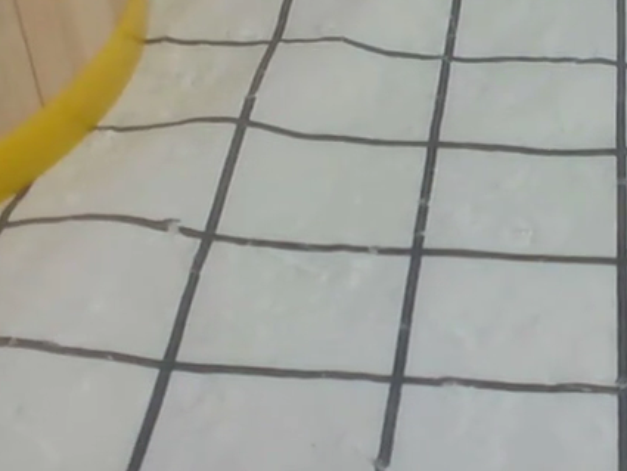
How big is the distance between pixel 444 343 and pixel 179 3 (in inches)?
6.07

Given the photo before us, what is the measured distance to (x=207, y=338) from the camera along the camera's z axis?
295mm

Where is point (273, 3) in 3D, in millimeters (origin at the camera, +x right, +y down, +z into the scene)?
(-11, -66, 393)

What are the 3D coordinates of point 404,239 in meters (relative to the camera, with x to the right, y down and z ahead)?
(0.021, 0.001, 0.315)

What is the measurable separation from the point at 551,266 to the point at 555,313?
0.051ft

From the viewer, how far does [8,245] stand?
32.2 cm

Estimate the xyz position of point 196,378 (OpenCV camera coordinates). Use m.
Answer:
(-0.024, 0.030, 0.287)

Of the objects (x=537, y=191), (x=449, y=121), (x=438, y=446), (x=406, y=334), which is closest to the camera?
(x=438, y=446)

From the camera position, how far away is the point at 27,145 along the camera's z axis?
1.101 ft

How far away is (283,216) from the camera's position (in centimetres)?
32.3

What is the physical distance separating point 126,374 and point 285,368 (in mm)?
33

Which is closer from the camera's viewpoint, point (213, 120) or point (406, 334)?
point (406, 334)

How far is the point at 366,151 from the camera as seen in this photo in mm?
340

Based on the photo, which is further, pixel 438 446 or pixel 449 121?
pixel 449 121

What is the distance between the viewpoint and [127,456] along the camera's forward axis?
272mm

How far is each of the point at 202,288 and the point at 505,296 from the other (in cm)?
6.7

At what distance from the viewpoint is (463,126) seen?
34.5 cm

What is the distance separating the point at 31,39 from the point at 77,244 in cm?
4.9

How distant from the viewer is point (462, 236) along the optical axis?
1.028 feet

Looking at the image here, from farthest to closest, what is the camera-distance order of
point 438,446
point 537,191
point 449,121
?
1. point 449,121
2. point 537,191
3. point 438,446

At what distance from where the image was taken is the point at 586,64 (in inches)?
14.28

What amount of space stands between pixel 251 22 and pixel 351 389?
14.2cm
